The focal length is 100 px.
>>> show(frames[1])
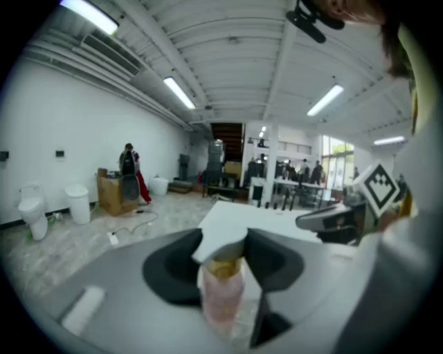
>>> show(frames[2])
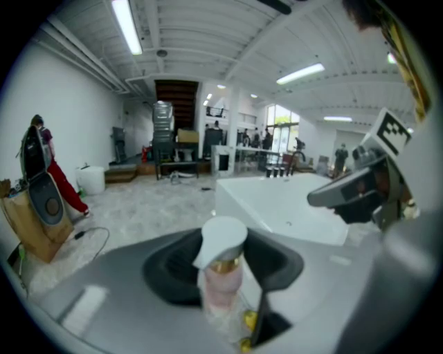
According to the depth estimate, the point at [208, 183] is 2.21 m from the camera.
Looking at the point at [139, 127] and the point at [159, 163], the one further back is the point at [139, 127].
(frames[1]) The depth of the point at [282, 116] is 2.81 m.
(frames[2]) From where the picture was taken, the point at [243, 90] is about 2.58 m away.
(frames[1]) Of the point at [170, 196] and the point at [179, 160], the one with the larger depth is the point at [179, 160].
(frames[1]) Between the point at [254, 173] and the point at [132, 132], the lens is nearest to the point at [132, 132].
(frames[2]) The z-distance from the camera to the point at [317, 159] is 4.78 m.
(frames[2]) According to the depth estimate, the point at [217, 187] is 0.76 m from the camera.
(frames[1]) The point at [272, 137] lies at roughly 2.99 m from the camera.
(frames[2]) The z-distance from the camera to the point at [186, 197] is 1.55 m.
